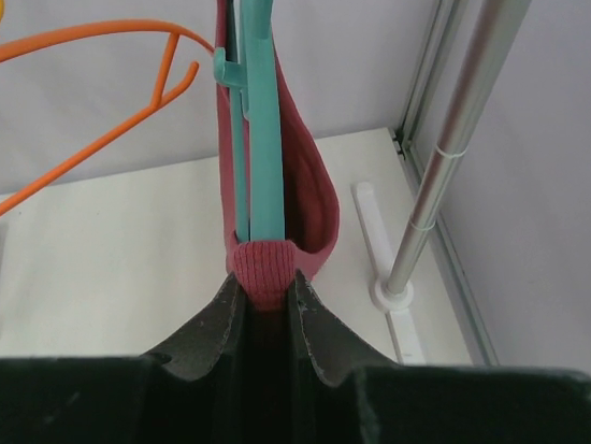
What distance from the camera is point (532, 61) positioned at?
0.432 meters

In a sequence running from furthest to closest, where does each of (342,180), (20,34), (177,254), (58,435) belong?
(342,180)
(177,254)
(20,34)
(58,435)

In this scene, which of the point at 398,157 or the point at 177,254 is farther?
the point at 398,157

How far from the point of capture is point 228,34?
0.161 metres

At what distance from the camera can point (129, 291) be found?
636 mm

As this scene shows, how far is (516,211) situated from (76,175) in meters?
0.684

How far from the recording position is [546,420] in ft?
0.106

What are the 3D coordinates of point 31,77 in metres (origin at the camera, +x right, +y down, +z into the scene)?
(-0.352, -0.192, 0.540)

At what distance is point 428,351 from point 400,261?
179mm

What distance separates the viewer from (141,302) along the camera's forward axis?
0.627 meters

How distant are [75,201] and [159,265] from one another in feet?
0.666

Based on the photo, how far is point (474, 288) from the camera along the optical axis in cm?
63.5

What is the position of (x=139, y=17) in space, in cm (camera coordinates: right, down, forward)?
(-18.8, -24.6, 49.3)

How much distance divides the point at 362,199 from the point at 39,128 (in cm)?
50.9

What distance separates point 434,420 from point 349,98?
695 mm

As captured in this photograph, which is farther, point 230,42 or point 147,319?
point 147,319

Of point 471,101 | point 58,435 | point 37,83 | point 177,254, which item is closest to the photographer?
point 58,435

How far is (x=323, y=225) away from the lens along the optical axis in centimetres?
17.2

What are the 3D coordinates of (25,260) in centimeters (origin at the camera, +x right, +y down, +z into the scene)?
(-43.9, 6.3, 66.3)

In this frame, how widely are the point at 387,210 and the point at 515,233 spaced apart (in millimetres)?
211

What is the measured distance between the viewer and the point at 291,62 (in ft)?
1.971

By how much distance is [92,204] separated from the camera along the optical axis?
706 mm

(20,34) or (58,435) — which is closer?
(58,435)
